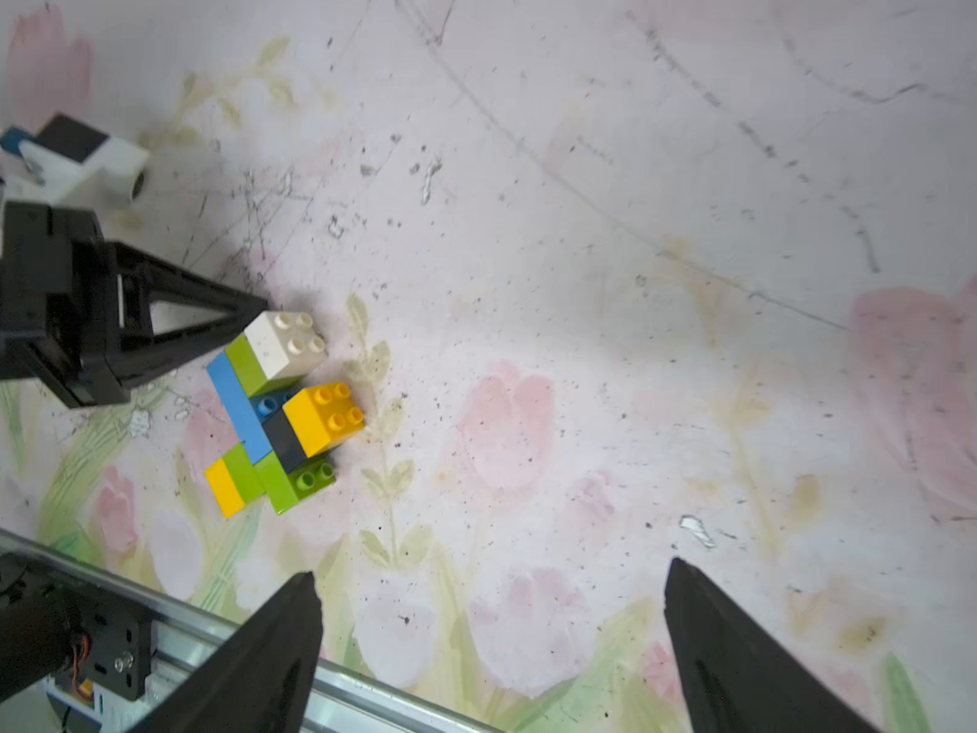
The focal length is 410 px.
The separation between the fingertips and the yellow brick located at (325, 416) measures 0.17 m.
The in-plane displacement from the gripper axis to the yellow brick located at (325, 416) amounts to 0.09 m left and 0.04 m down.
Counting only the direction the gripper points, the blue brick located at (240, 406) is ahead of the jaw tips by 0.14 m.
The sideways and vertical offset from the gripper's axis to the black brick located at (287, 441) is 0.12 m left and 0.06 m down.
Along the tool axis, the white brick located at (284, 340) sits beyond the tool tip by 0.16 m.
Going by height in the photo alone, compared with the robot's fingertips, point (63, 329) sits higher.
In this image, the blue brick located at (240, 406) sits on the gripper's left.
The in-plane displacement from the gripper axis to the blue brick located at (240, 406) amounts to 0.15 m left and 0.04 m down.
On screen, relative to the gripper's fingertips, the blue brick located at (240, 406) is higher.
